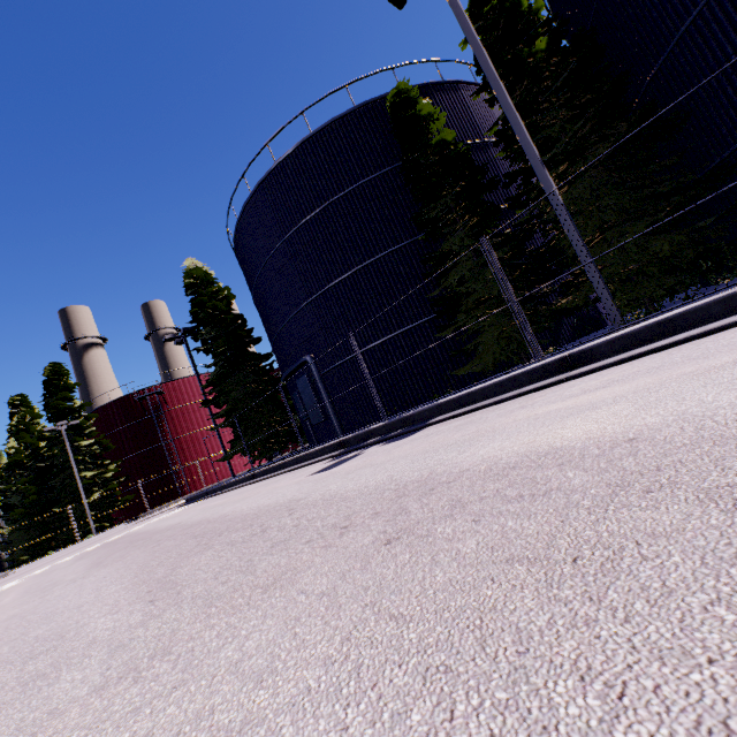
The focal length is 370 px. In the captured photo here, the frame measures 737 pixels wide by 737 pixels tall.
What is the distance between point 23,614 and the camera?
3.85 metres

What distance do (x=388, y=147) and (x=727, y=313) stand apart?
14.4 meters

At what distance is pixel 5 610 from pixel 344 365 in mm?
11874

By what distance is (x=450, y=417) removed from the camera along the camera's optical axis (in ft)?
17.8

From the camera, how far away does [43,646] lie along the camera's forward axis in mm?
2195

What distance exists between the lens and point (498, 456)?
2.18 metres

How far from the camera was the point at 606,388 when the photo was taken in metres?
2.87

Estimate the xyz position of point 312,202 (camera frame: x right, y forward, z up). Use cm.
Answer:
(-237, 1566, 707)

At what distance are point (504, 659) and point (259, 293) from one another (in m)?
20.1

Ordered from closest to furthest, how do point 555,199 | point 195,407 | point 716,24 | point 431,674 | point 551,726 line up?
point 551,726
point 431,674
point 555,199
point 716,24
point 195,407

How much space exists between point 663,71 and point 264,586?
14.8 metres

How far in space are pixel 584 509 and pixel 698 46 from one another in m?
13.3

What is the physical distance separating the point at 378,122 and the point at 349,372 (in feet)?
33.7

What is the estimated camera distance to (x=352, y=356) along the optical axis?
15289mm

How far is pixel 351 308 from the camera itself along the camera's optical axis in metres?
15.2

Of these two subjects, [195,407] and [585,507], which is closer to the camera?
[585,507]

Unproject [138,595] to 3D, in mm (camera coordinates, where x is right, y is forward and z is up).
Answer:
(-1543, 2475, -1527)

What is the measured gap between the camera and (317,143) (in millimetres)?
15477

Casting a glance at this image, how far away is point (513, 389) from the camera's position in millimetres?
5105

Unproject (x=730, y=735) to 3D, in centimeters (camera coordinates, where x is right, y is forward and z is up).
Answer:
(43, 44, -44)

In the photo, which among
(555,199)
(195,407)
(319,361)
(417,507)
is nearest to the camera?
(417,507)

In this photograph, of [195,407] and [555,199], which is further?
[195,407]

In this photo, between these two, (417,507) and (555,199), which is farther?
(555,199)
